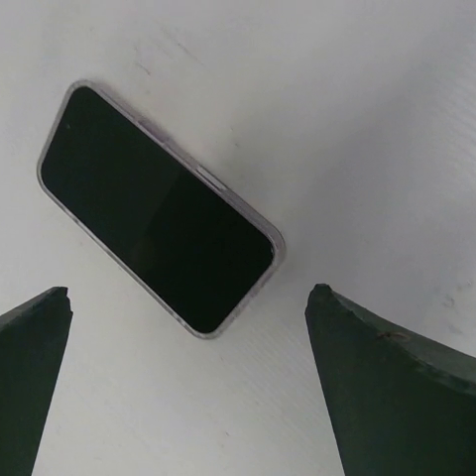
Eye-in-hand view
how far is the phone off the gripper centerline, left or right? (Unit: cm) 0.5 centimetres left
Could you estimate how far the phone is from the camera? (Unit: cm) 23.2 centimetres
